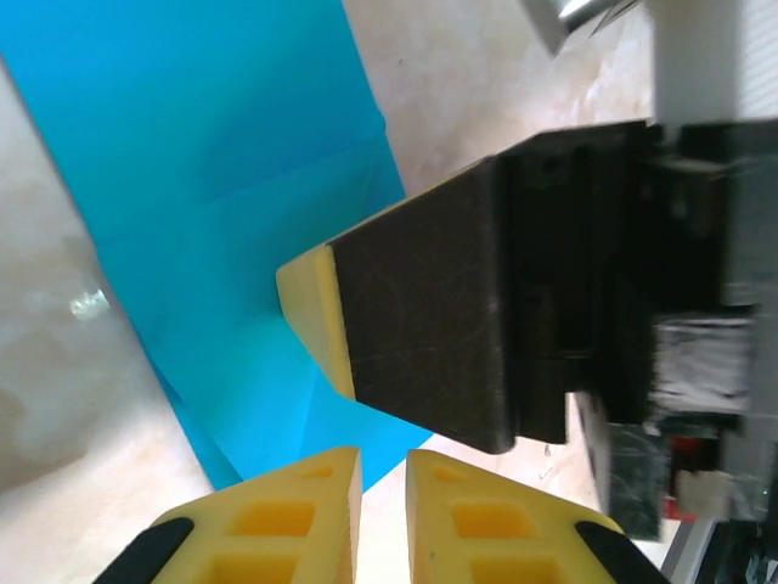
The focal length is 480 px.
L/R offset to the blue sheet located at <212, 130>:
Left 4.5 centimetres.
